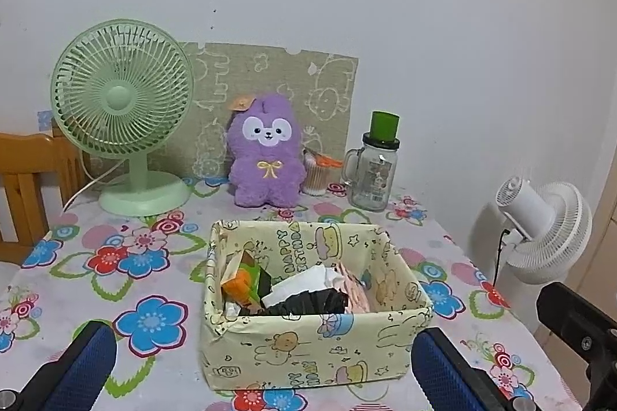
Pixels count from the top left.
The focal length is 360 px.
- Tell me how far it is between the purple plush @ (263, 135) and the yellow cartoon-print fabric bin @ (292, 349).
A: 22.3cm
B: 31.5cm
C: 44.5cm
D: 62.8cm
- C
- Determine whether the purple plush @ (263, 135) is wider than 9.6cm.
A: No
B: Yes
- B
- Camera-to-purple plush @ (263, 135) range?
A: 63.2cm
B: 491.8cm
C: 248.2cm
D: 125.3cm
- A
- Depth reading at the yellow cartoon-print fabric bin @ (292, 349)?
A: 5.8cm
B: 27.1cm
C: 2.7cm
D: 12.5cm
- B
